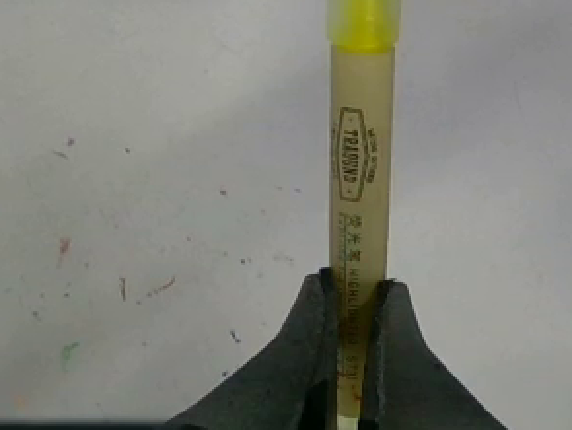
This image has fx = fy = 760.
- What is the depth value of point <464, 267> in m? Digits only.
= 0.417
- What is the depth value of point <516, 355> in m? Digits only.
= 0.424
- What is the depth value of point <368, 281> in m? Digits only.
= 0.137
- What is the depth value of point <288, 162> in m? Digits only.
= 0.368
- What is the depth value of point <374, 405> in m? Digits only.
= 0.087
